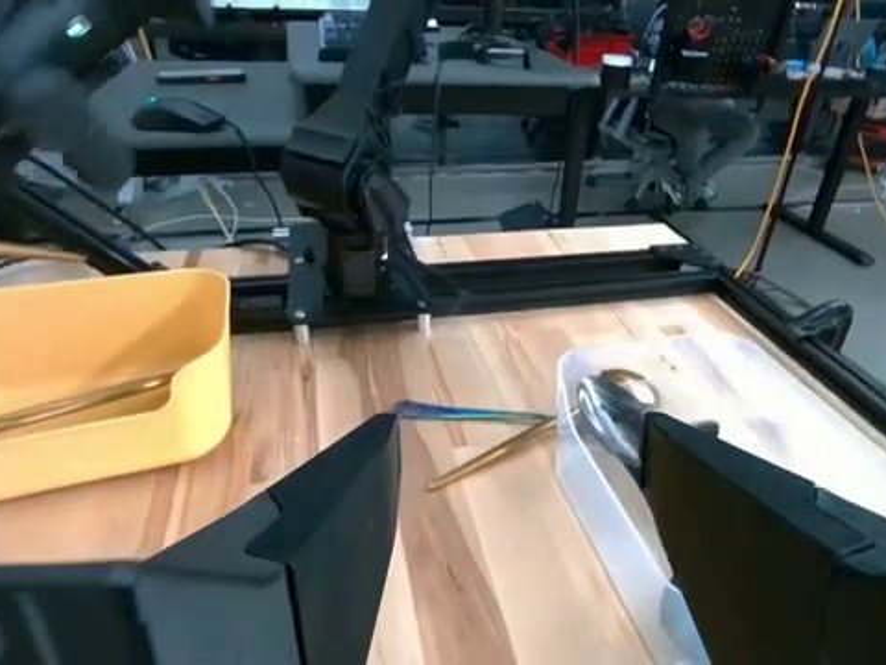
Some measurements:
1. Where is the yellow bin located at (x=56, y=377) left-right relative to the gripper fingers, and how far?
Roughly 310 mm to the left.
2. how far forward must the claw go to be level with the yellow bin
Still 290 mm.
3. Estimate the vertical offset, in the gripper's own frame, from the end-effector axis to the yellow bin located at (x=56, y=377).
You'd move 124 mm down.
